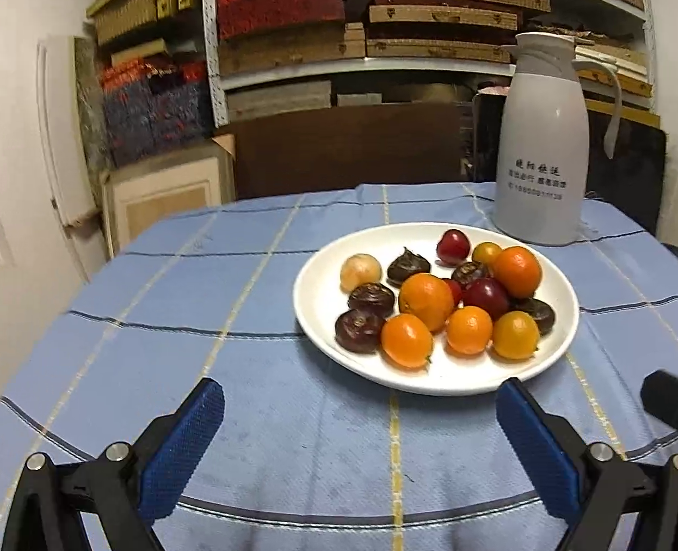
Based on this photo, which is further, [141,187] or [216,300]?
[141,187]

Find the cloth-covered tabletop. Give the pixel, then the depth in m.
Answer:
(254, 448), 0.200 m

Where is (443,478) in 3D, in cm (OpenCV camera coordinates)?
(6.1, 12.2, 16.7)

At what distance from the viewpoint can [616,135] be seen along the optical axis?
0.305m

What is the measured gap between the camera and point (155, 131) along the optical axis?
1191mm

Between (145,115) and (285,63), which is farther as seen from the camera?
(145,115)

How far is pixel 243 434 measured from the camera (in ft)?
0.691

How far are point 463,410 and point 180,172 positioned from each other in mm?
1262

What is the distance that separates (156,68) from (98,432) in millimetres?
1567

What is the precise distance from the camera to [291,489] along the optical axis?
0.172 metres

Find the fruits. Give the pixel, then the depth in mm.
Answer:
(430, 301), 250 mm

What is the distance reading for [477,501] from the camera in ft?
0.487

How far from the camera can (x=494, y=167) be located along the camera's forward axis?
1086 mm

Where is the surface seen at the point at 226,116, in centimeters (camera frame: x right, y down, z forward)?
(-43.6, -60.8, 113.2)

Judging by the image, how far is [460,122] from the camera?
1064mm

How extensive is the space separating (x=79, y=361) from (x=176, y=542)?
248 millimetres

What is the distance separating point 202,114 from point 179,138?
0.464 feet

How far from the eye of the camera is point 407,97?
3.643 ft

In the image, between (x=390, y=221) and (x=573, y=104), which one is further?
(x=390, y=221)

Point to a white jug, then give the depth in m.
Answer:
(544,148), 0.348 m

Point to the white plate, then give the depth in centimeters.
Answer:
[320,306], 29.9 centimeters
